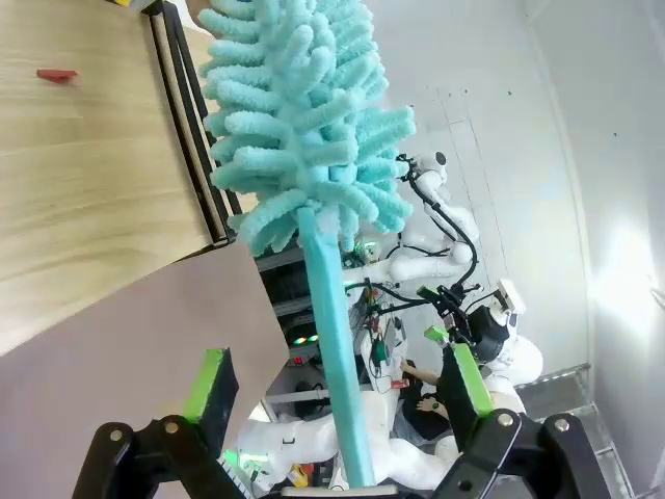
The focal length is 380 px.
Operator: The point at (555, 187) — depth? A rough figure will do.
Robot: 2.2 m
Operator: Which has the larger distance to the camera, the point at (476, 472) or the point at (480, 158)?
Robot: the point at (480, 158)
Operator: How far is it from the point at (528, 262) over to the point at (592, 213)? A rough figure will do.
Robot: 0.6 m
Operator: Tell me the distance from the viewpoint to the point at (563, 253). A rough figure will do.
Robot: 2.3 m
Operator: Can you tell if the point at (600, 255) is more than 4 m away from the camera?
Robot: no
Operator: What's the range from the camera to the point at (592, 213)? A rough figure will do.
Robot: 2.1 m
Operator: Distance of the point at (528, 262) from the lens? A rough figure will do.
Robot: 2.4 m
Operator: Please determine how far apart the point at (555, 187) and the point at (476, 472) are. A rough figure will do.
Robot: 2.7 m
